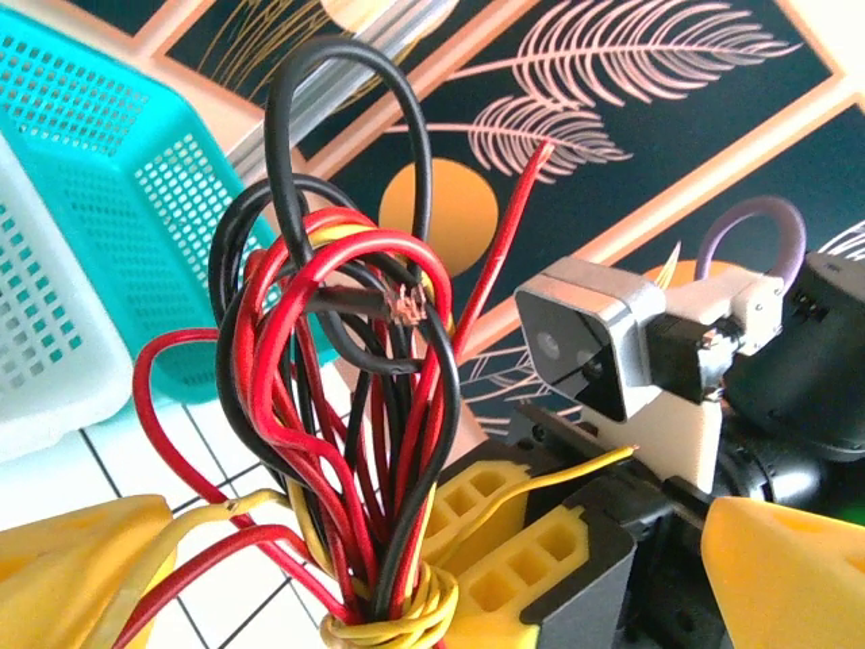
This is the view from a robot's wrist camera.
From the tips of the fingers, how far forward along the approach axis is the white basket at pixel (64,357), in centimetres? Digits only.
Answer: 19.7
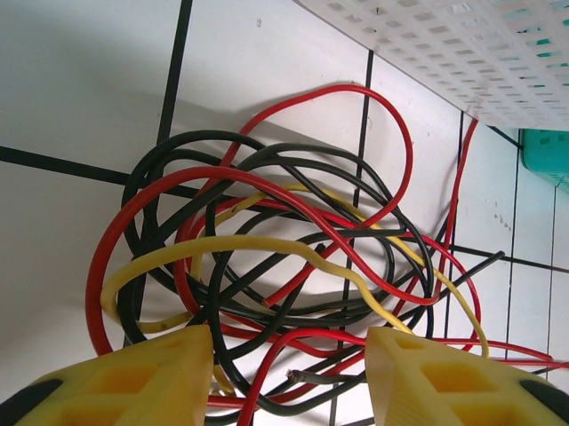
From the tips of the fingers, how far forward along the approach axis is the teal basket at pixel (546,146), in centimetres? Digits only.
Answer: 21.4
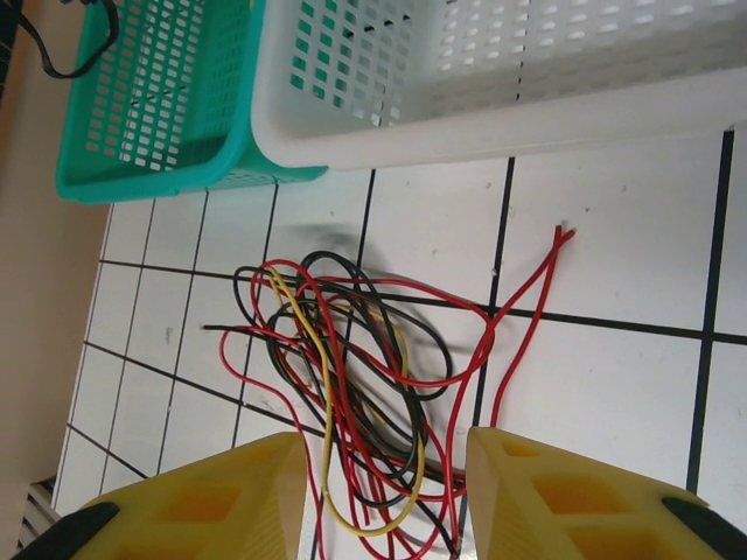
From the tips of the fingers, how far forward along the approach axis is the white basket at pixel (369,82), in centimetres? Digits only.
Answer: 23.8
